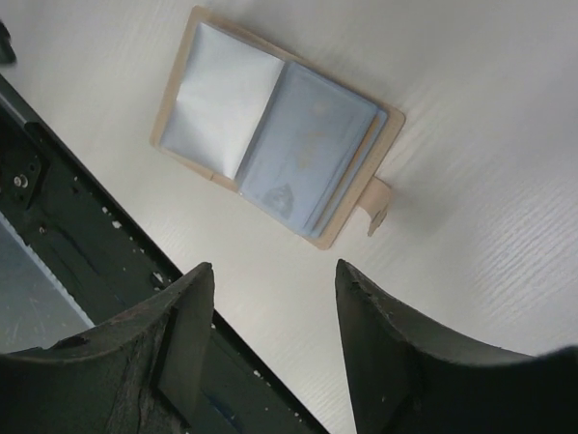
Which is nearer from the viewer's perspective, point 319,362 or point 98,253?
point 319,362

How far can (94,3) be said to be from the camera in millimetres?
305

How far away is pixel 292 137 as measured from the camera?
0.806 ft

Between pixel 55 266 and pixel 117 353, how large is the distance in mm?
395

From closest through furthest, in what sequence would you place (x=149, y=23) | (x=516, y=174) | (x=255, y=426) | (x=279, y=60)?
(x=516, y=174) → (x=279, y=60) → (x=149, y=23) → (x=255, y=426)

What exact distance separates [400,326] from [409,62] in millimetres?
182

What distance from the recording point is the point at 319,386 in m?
0.294

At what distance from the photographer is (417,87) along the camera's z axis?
22.1 cm

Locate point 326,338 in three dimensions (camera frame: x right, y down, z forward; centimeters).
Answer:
(2.8, 9.1, 28.2)

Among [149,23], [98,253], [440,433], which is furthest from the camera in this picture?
[98,253]

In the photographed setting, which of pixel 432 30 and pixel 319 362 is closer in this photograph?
pixel 432 30

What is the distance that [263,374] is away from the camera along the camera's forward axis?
315 mm

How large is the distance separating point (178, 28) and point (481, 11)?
0.660 feet

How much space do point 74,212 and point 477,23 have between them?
36.4 cm

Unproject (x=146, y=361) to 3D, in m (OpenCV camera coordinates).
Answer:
(-0.027, 0.027, 0.070)

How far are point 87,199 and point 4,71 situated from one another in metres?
0.159

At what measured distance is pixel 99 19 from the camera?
30.6cm

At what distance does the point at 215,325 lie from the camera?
0.327m

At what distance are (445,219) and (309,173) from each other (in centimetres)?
8.9

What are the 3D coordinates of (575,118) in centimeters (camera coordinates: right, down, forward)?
(14.7, -5.0, 19.4)

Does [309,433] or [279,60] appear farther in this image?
[309,433]

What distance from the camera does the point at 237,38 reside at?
23.7 cm

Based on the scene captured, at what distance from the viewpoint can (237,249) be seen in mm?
298
